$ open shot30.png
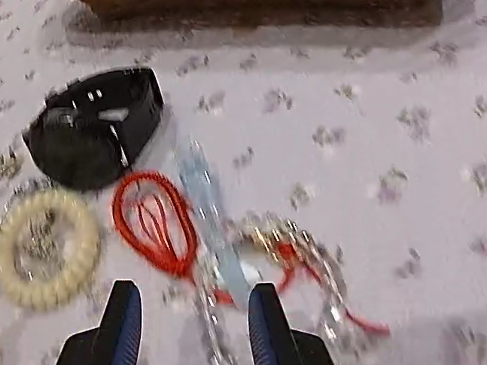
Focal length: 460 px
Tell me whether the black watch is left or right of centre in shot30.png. left
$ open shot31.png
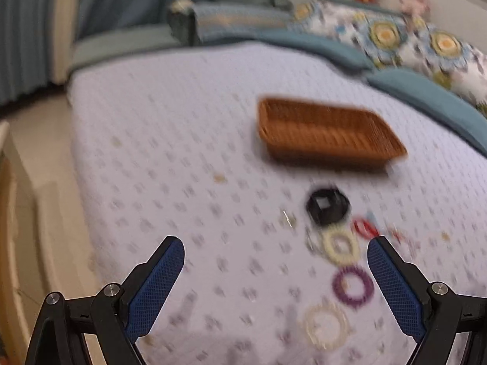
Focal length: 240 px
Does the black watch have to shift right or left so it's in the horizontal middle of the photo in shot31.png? left
